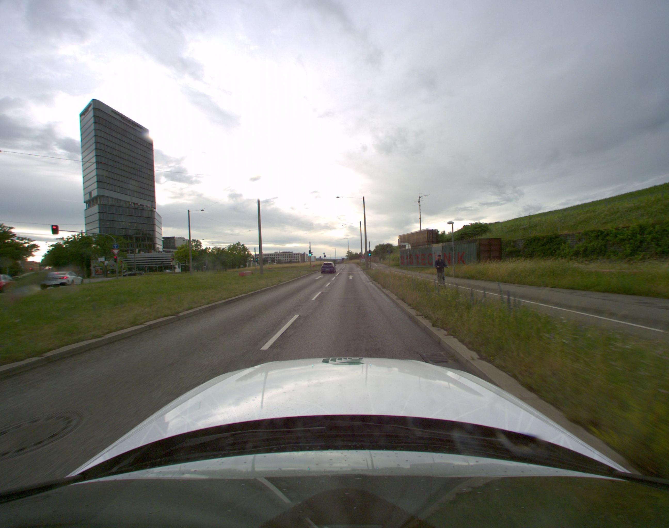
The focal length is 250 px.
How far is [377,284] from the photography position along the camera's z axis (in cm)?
1602

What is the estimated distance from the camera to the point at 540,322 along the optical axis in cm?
490

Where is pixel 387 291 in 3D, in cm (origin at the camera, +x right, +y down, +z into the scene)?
(228, 135, 1170)

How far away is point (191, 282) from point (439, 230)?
3151 centimetres

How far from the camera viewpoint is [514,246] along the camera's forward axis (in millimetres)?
25729

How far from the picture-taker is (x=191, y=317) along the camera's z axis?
23.2 feet

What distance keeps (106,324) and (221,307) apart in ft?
10.6

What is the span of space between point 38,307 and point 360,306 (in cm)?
933

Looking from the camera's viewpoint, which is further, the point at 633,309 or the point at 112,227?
the point at 112,227

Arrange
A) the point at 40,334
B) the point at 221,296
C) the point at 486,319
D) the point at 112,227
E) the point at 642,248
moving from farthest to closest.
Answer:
the point at 112,227
the point at 642,248
the point at 221,296
the point at 40,334
the point at 486,319

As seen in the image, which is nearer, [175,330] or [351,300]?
[175,330]

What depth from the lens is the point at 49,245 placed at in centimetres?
6559

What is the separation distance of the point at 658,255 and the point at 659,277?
958 centimetres

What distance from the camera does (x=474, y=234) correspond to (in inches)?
1365

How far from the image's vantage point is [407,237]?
3985 cm

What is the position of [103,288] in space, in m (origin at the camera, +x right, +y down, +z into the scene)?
(-12.45, 1.35, 13.21)

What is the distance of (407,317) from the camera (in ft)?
22.7

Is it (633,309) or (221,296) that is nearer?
(633,309)

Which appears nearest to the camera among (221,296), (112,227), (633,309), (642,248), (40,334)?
(40,334)

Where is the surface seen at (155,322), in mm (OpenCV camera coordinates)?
(-4505, 1453, 6133)

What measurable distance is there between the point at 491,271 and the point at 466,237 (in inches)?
864

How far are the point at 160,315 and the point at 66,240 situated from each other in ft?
308

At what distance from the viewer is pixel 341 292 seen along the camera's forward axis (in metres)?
12.5
